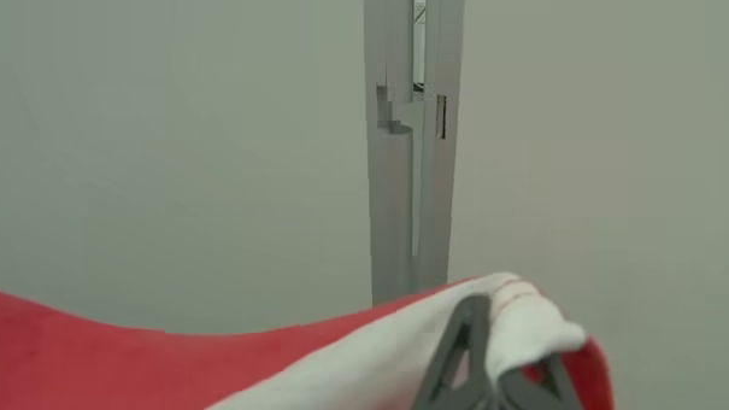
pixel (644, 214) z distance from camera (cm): 44.7
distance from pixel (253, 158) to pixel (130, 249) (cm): 19.6
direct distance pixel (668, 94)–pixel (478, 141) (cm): 14.9
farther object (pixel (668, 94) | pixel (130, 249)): pixel (130, 249)
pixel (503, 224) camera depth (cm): 49.9
